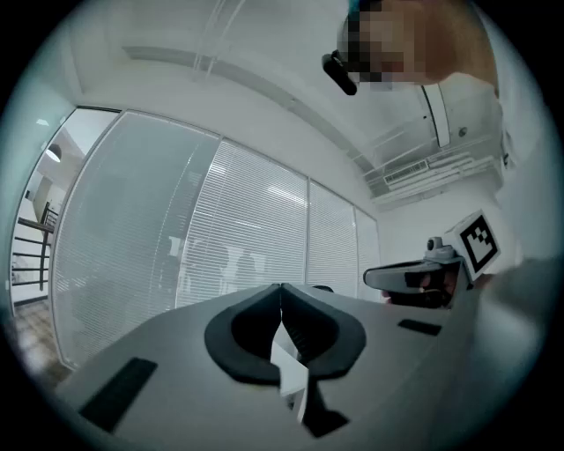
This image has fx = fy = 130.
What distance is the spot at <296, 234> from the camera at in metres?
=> Looking through the camera, the spot at <296, 234> is about 1.34 meters away.
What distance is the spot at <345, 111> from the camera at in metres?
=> Looking through the camera, the spot at <345, 111> is about 1.66 meters away.
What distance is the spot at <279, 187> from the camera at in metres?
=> Looking through the camera, the spot at <279, 187> is about 1.37 meters away.
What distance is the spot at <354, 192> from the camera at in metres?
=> Looking through the camera, the spot at <354, 192> is about 2.34 meters away.
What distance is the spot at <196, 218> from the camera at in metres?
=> Looking through the camera, the spot at <196, 218> is about 0.87 meters away.
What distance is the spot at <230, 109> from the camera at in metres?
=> Looking through the camera, the spot at <230, 109> is about 1.21 meters away.
